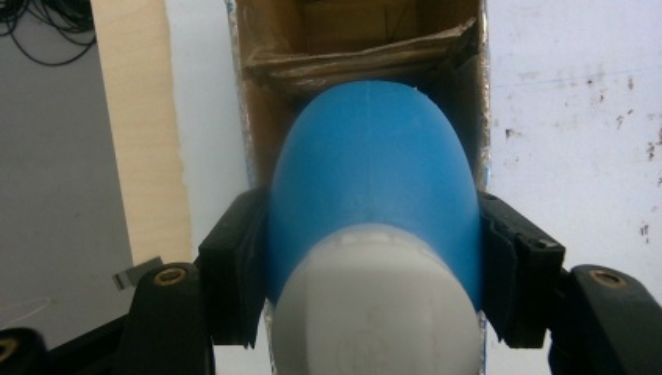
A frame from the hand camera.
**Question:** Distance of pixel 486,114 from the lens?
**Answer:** approximately 13.7 cm

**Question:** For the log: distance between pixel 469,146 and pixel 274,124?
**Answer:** approximately 9.8 cm

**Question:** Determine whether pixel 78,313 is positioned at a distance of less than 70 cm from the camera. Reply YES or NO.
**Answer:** NO

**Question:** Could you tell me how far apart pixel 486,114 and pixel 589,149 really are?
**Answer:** approximately 22.2 cm

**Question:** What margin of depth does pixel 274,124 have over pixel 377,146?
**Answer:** approximately 9.7 cm

